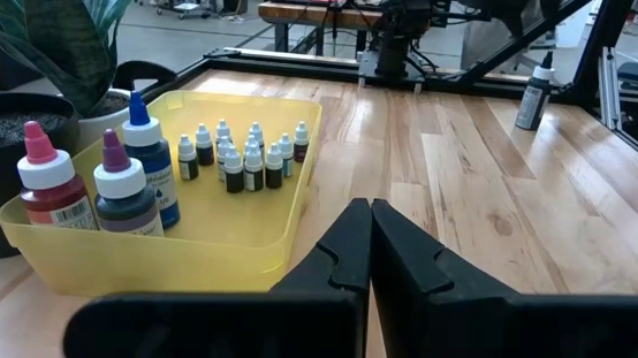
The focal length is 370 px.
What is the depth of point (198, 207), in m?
0.355
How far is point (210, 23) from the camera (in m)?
4.089
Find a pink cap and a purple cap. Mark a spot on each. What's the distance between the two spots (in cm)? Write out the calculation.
Pink cap: pixel (39, 149), depth ~ 22.6 cm
Purple cap: pixel (115, 161), depth ~ 22.2 cm
Offset in the image plane ~ 5.0 cm
Depth offset = 22.6 - 22.2 = 0.4 cm
Straight-line distance = sqrt(offset in the image plane**2 + depth offset**2) = sqrt(5.0**2 + 0.4**2) = 5.0 cm
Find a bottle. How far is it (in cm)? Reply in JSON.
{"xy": [54, 196], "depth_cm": 23.2}
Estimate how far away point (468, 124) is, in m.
0.587
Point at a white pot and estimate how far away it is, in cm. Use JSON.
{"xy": [92, 127], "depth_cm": 34.2}
